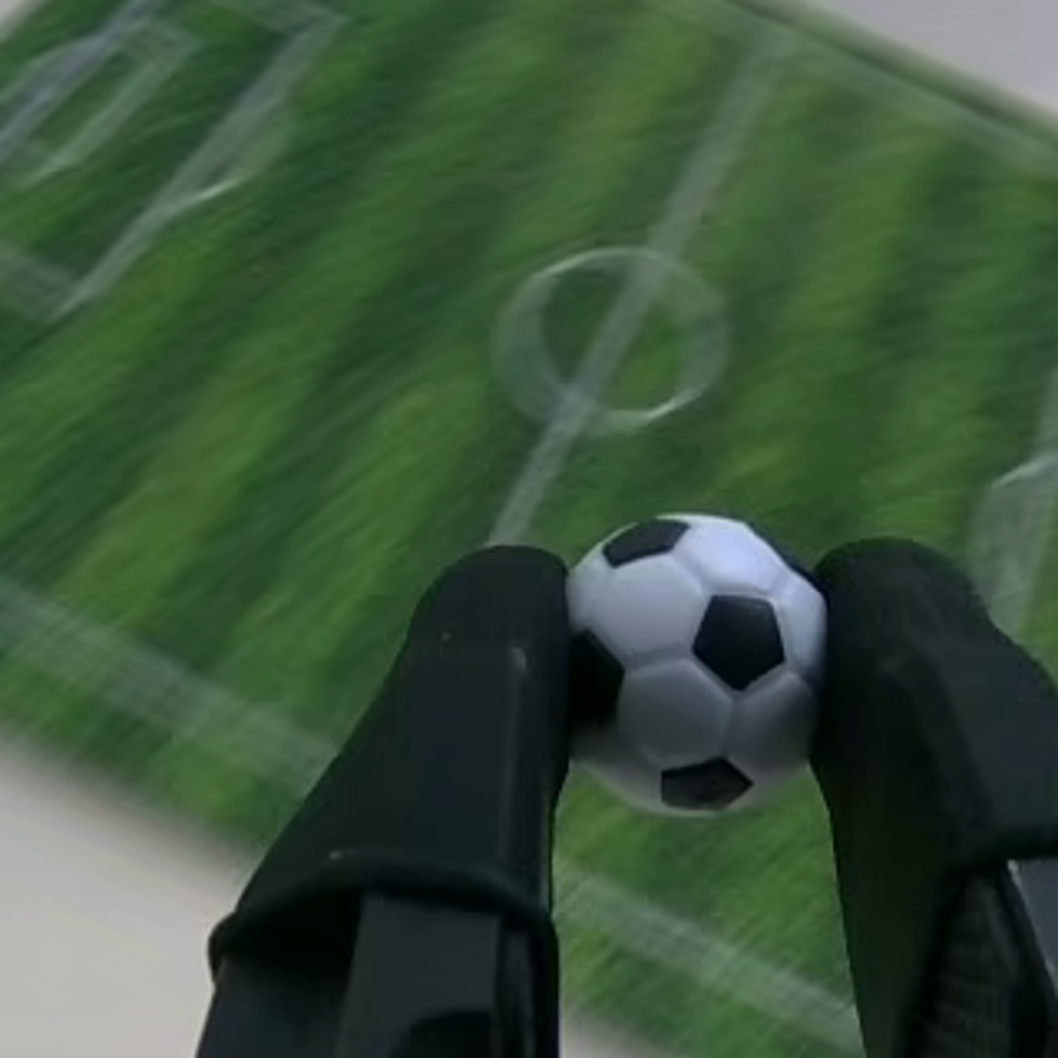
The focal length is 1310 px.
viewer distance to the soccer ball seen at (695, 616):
8.5 centimeters
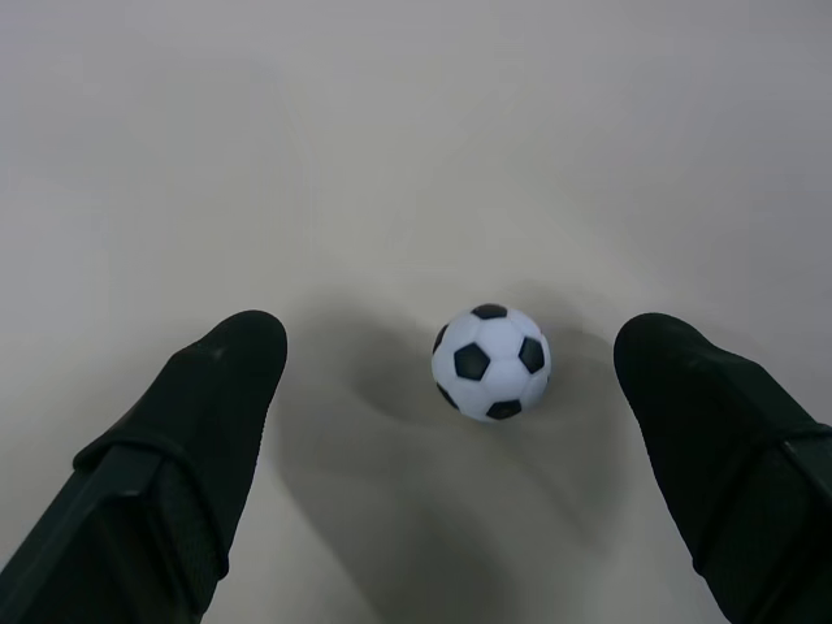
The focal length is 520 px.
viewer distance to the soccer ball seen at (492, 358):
9.0 centimeters
